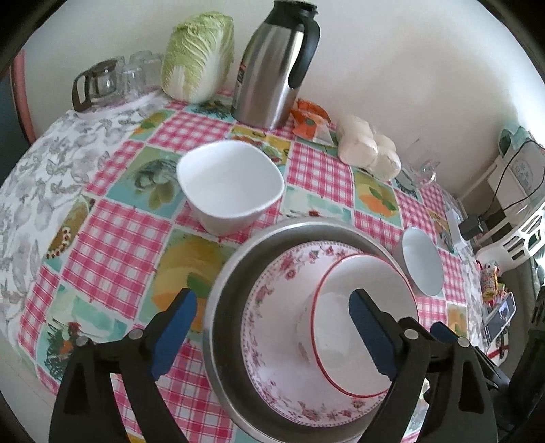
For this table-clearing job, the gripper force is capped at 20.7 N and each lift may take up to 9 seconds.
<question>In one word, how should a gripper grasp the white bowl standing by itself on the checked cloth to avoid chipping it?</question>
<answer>Gently</answer>
<question>Estimate depth: the surface at [184, 220]. Measure in meters.</question>
<answer>0.239 meters</answer>
<question>Of the square white bowl at [230, 183] and the surface at [314, 358], which sits deeper in the scene?</question>
<answer>the square white bowl at [230, 183]</answer>
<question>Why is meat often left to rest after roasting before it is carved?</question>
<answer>Resting helps the meat hold on to its juices when it is cut.</answer>
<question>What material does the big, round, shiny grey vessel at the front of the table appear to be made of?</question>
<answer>Metal</answer>
<question>distance from camera to the surface at [255, 379]? Measure in meters.</question>
<answer>0.129 meters</answer>
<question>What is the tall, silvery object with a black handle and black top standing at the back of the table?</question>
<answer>A thermos jug</answer>
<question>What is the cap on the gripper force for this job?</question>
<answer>The gripper force is capped at 20.7 N.</answer>
